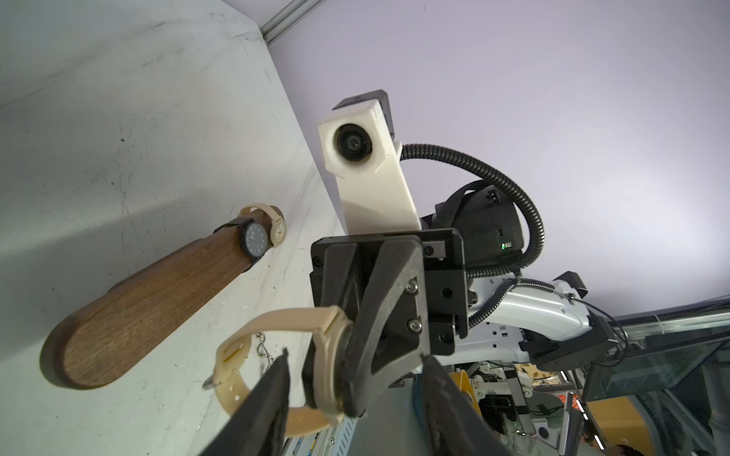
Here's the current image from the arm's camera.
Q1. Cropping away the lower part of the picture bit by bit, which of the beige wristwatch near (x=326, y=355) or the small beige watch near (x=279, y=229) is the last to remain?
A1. the small beige watch

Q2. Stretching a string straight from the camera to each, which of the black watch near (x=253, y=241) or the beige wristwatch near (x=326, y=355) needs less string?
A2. the beige wristwatch

